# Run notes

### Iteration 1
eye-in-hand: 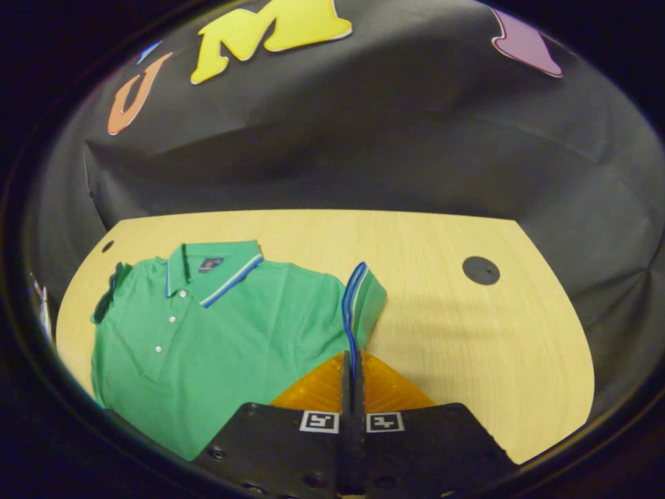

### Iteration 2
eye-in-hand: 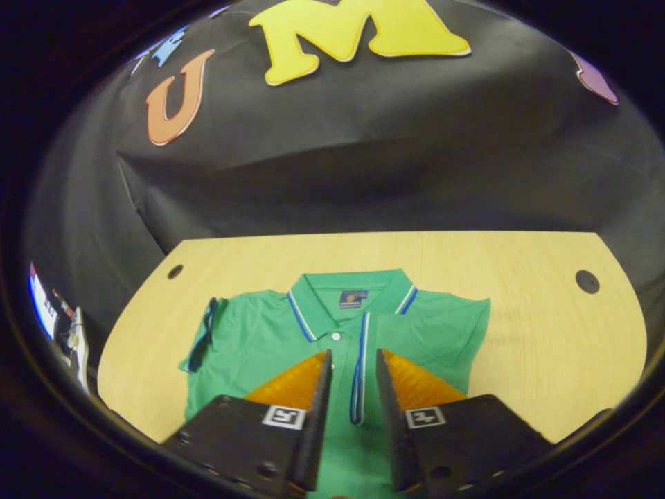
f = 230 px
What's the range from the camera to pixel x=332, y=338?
Around 23.7 centimeters

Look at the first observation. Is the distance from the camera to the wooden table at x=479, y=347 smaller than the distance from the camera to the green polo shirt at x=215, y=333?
Yep

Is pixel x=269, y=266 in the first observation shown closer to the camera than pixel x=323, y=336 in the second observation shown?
Nope

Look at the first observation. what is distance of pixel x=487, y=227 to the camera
Around 30.7 centimeters

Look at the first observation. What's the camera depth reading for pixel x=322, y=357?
Around 17.8 centimeters

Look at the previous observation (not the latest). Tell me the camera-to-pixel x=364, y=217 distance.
Around 35.5 centimeters

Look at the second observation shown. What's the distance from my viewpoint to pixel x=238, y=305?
Around 30.6 centimeters

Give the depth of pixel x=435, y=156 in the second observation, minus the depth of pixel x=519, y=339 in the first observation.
13.0 centimeters

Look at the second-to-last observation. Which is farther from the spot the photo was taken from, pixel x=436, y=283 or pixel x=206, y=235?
Pixel x=206, y=235

